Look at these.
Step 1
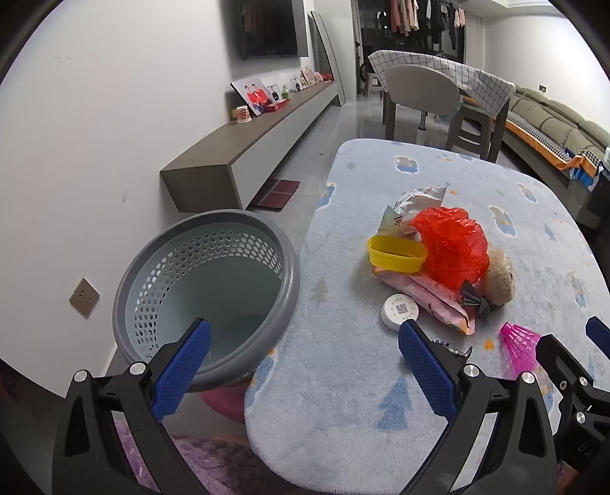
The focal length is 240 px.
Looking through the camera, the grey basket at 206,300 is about 42.5 centimeters away.
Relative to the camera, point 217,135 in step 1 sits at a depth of 90.8 centimeters.
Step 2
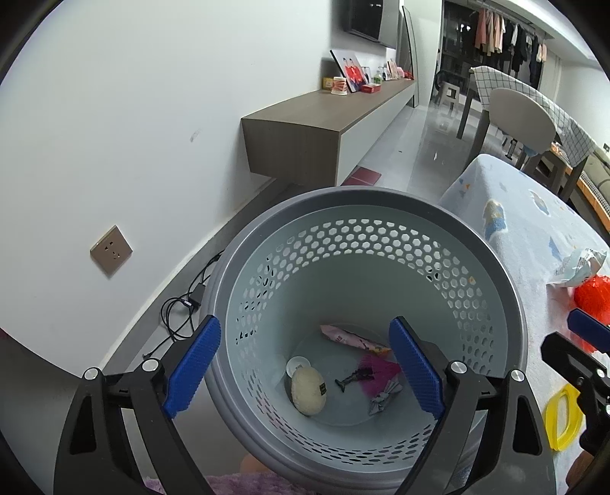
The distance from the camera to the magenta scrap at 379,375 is 31.7 centimeters.
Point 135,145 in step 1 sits 56.8 centimeters from the camera.
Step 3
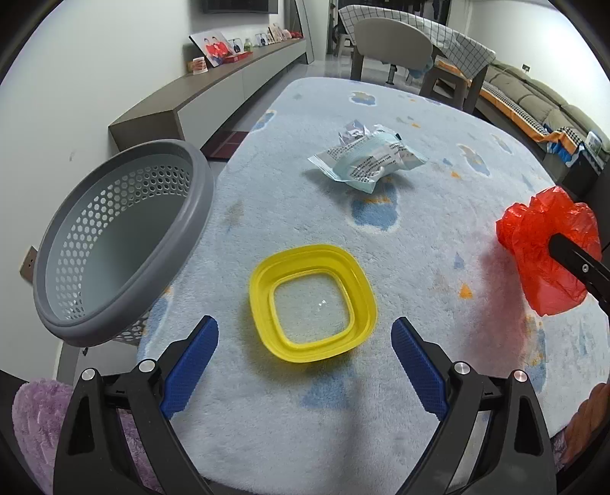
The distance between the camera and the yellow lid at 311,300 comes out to 15.4 centimeters.
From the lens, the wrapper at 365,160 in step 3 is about 19.5 centimeters away.
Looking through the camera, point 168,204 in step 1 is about 78.9 centimeters away.
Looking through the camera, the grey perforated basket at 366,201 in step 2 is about 23.6 centimeters away.
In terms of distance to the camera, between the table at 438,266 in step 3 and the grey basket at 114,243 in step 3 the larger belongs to the grey basket.
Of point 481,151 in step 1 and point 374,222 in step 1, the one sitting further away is point 481,151 in step 1.
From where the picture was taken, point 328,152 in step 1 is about 154.6 centimeters away.
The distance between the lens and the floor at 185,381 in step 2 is 6.9 centimeters.
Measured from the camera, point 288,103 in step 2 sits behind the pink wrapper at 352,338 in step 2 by 35.4 centimeters.
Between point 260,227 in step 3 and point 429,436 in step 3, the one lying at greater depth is point 260,227 in step 3.
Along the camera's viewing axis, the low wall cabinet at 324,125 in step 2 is 54.7 centimeters out.
